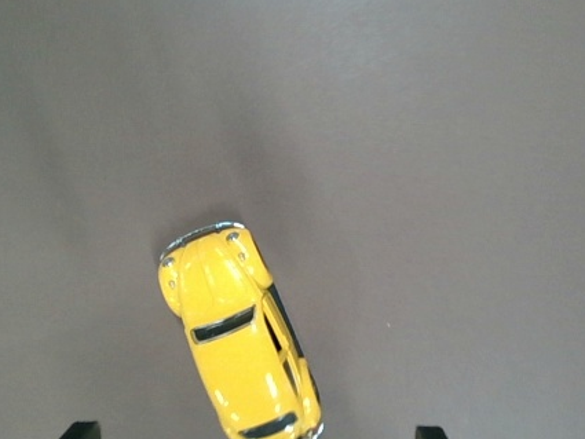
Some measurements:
Find the distance between point x=409, y=293 and the camera. Around 0.251 m
Find the distance between point x=408, y=208 and the camera. Around 0.248 m
Find the distance between point x=311, y=311 and the camera. Around 0.253 m
Find the distance between the car near x=241, y=340 and the camera. Around 0.218 m
Find the distance between point x=485, y=398 and the camera. Around 0.252 m
Find the distance between point x=26, y=408 and the camera. Around 0.259 m
